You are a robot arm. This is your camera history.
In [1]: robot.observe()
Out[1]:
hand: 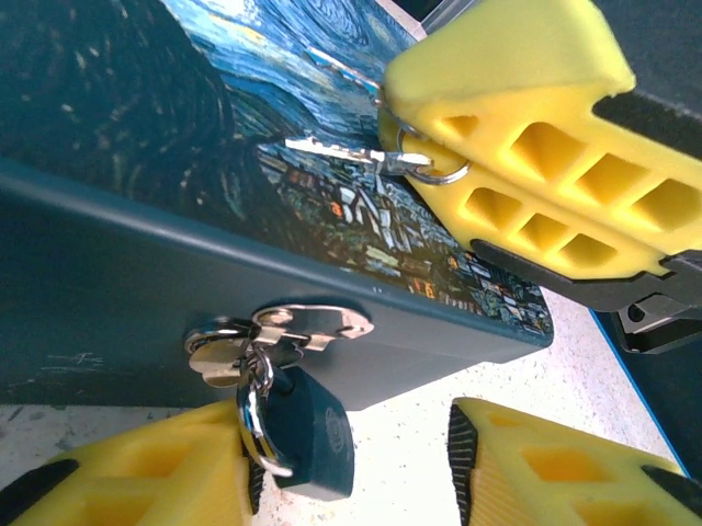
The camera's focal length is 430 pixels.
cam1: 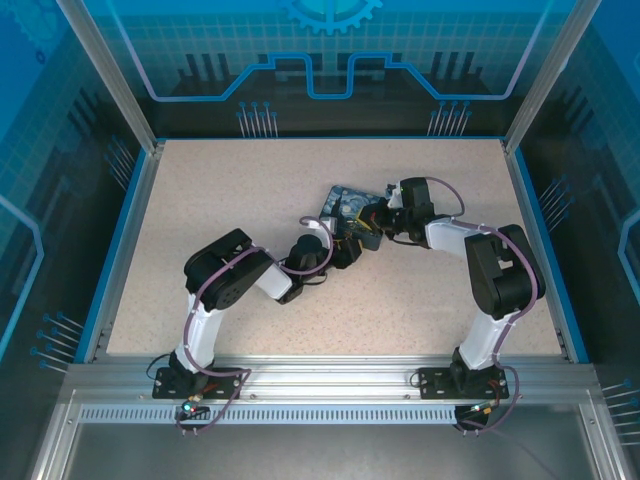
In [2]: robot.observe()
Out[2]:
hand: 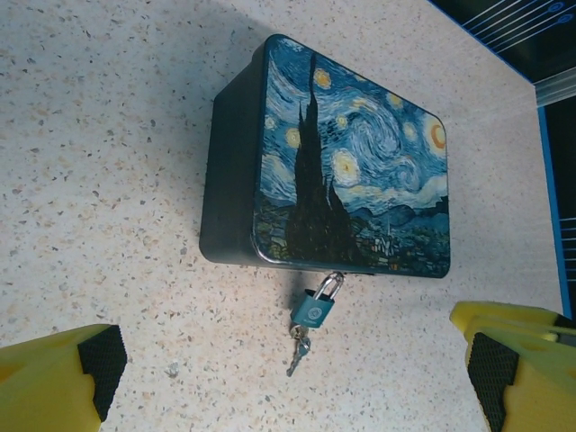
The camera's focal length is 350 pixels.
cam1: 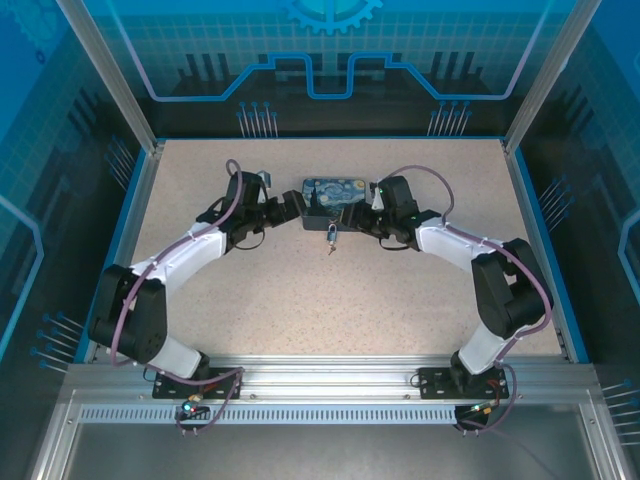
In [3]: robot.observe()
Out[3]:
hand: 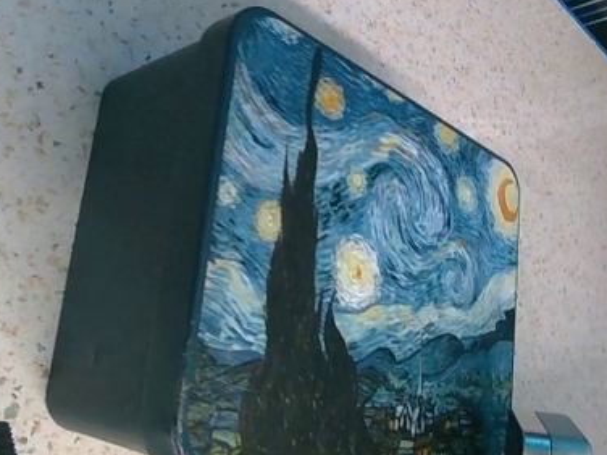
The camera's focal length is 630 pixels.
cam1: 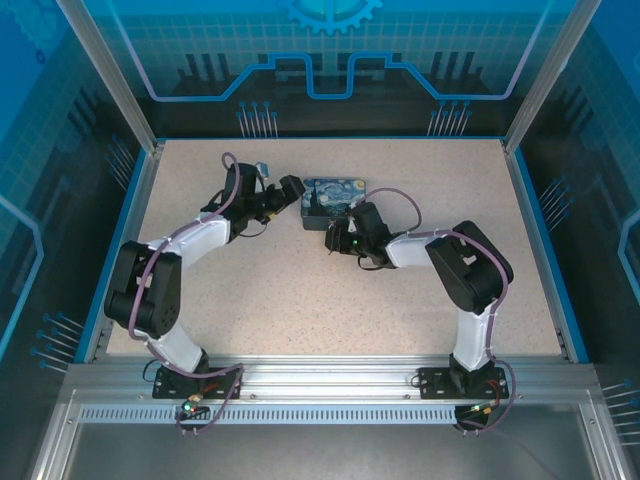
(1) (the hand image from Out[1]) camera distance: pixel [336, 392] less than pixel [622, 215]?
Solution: No
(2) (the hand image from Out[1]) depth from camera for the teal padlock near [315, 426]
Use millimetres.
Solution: 78
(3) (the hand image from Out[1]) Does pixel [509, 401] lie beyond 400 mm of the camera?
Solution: No
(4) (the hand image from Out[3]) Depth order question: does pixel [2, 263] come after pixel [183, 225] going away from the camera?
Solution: Yes
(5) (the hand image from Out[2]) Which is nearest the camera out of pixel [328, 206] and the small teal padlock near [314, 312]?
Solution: pixel [328, 206]
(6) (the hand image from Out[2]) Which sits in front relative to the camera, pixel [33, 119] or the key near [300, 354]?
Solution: pixel [33, 119]
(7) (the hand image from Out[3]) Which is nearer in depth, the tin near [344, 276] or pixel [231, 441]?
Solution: pixel [231, 441]
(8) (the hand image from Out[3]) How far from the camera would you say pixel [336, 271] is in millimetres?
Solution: 192
